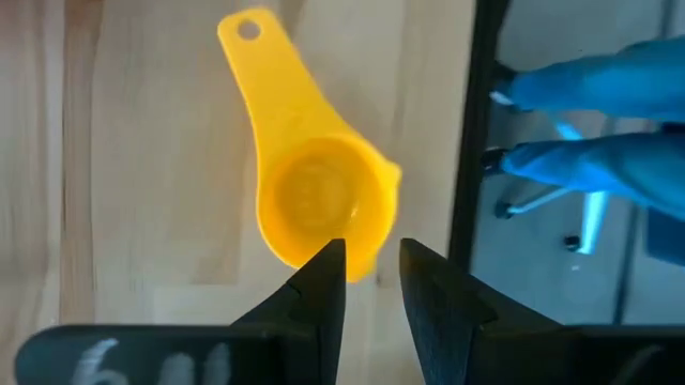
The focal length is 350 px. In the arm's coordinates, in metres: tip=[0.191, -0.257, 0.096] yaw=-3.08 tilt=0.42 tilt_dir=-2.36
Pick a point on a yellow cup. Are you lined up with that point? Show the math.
Yellow cup: at (326, 178)
Going straight down, the gripper lands at: (317, 221)
Gap right in the image ≈ 0.006 m
Gap up in the image ≈ 0.023 m
Image right, in the arm's axes = (cos(yaw), sin(yaw)) = (cos(-3.08), sin(-3.08)) = (-0.998, -0.062)
Image up, in the arm's axes = (-sin(yaw), cos(yaw)) = (0.062, -0.998)
Move = gap right · image right + gap up · image up = 0.006 · (-0.998, -0.062) + 0.023 · (0.062, -0.998) = (-0.005, -0.023) m
New position = tip + move = (0.191, -0.257) + (-0.005, -0.023) = (0.186, -0.280) m
Length of the move = √((-0.005)² + (-0.023)²) = 0.024 m
Lined up (within 0.02 m)? 0.024 ≥ 0.02, so no
